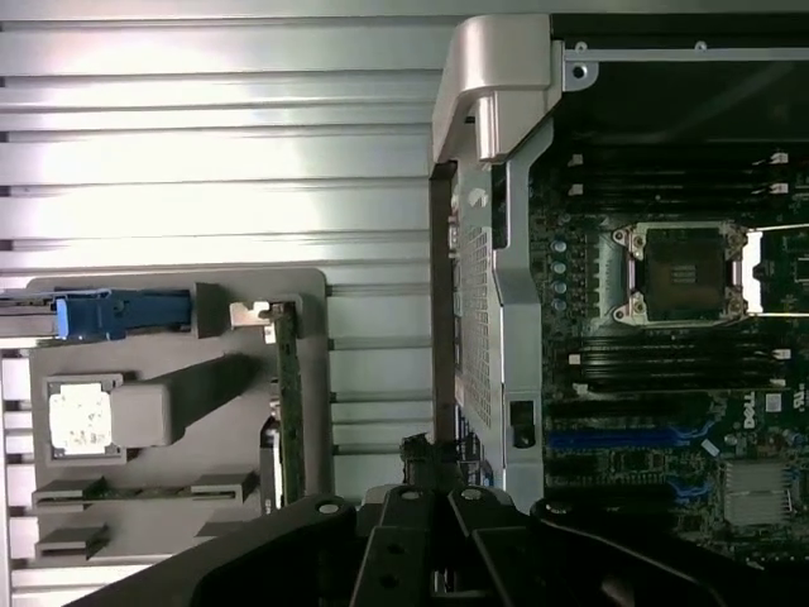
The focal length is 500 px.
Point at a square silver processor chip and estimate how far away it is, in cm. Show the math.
Location: (80, 414)
Endpoints: (78, 384), (82, 455)
Apparent size = sqrt((82 - 78)**2 + (455 - 384)**2) = 71 px
Real size ~ 5.1 cm
Depth = focal length * real size / apparent size = 500 * 5.1 / 71 = 35.9 cm
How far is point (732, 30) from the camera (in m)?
0.203
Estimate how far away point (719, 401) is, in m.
0.358
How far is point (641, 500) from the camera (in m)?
0.358
